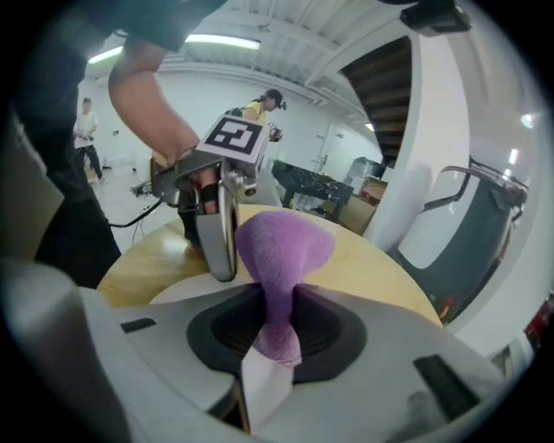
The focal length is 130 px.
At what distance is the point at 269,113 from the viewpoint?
8.024 feet

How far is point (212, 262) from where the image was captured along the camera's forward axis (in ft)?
0.42

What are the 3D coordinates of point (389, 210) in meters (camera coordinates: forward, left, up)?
(0.749, -0.791, 0.053)

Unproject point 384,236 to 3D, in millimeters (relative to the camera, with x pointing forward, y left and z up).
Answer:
(858, -852, -145)

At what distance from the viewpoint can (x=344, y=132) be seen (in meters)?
2.88

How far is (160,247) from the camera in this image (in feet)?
0.50

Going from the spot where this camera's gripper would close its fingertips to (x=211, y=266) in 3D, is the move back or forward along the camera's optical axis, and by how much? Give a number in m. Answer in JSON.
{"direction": "forward", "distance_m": 0.021}

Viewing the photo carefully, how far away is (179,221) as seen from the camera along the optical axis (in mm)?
220

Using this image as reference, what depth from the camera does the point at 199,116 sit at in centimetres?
218.5

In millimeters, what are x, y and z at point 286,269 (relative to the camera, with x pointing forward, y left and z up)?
(94, -7, -38)

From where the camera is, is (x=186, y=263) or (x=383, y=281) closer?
(x=186, y=263)

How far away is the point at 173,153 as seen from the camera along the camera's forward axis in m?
0.14

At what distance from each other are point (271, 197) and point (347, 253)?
0.61 m

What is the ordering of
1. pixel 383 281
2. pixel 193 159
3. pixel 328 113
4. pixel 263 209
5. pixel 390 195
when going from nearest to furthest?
pixel 193 159, pixel 383 281, pixel 263 209, pixel 390 195, pixel 328 113

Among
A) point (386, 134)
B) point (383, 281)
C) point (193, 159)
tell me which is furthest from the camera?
point (386, 134)

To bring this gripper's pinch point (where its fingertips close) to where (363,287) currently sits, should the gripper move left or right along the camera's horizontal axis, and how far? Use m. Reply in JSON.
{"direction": "right", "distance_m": 0.159}

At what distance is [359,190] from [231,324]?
178.1 cm

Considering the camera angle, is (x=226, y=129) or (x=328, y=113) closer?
(x=226, y=129)

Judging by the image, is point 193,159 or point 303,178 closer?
point 193,159

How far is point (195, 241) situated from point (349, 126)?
415.6 cm

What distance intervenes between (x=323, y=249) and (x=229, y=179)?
11.8cm

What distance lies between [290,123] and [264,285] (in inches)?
132.92

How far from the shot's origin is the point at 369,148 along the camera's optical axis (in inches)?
124.30

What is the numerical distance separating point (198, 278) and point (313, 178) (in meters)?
0.80

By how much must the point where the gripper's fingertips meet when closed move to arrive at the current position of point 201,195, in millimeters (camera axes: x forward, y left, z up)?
(22, 74, 77)

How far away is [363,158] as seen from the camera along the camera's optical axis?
5.751 ft

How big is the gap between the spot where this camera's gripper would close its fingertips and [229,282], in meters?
0.06
